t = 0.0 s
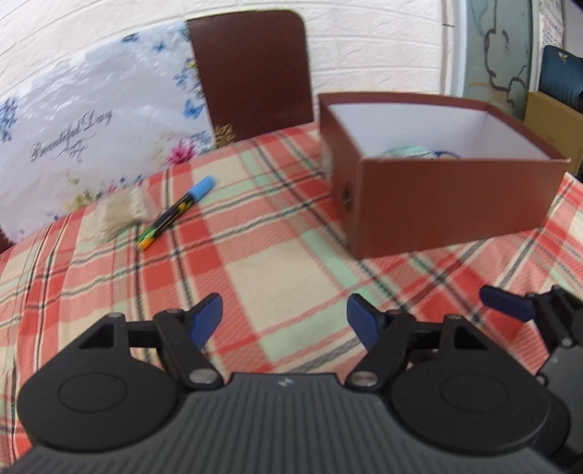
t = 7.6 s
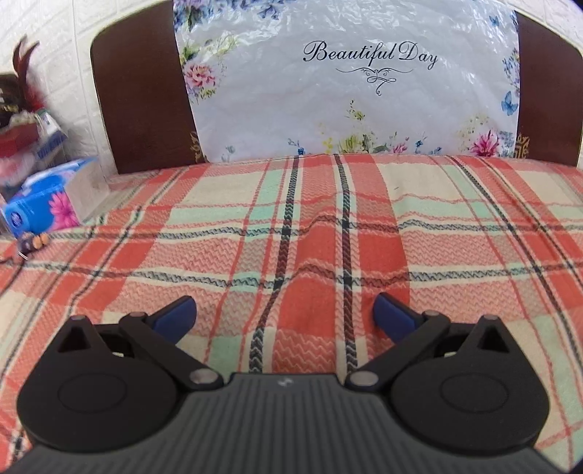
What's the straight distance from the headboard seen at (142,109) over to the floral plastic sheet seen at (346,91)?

Estimated: 10.3 inches.

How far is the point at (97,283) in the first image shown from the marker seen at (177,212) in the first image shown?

About 4.7 inches.

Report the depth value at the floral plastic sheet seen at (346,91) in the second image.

Approximately 10.8 inches.

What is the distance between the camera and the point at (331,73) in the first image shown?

18.0 inches.

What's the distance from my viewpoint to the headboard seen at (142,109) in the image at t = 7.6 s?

About 11.9 inches.

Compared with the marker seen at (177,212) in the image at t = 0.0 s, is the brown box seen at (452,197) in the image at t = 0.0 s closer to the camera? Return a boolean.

True

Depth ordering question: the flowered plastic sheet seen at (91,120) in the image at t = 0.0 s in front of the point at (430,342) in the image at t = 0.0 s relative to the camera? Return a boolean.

False

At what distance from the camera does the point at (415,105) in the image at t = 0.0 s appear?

11.4 inches from the camera.

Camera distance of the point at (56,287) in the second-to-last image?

It's 9.0 inches away.

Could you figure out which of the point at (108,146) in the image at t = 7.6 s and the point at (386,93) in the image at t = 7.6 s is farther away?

The point at (108,146) in the image at t = 7.6 s, I'd say.

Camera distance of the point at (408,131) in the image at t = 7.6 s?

11.5 inches from the camera.

